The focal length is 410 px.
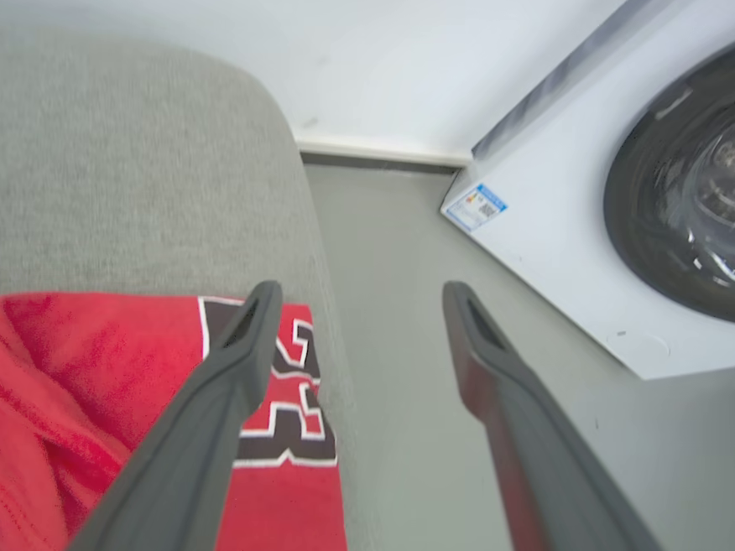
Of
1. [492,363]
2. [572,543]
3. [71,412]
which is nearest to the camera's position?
[572,543]

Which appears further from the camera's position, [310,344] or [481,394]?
[310,344]

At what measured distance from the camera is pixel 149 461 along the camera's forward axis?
0.204ft

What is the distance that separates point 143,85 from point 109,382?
194 millimetres

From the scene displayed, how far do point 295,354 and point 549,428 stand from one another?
0.17m

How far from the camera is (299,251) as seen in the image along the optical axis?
0.27 m

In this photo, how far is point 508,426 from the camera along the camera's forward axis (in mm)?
72

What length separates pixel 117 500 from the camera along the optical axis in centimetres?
5.7

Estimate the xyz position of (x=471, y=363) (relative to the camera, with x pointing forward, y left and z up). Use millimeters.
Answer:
(86, -21, -18)

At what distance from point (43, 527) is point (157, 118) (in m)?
0.22

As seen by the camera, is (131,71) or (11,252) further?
(131,71)

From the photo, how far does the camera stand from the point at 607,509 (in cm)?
5.7

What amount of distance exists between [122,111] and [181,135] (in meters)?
0.04

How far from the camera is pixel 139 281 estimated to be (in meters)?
0.21

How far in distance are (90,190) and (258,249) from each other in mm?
95

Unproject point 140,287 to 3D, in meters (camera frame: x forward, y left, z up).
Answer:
(0.210, 0.119, -0.006)

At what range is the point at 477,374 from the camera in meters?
0.08

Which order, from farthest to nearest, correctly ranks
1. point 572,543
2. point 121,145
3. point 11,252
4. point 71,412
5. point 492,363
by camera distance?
1. point 121,145
2. point 11,252
3. point 71,412
4. point 492,363
5. point 572,543

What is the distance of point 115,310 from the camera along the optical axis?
0.17 metres

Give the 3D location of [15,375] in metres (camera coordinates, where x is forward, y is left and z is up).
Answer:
(0.138, 0.124, -0.035)

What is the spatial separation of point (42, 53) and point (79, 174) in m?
0.09

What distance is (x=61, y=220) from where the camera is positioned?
20.1 centimetres

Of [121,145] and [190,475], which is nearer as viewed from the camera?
[190,475]
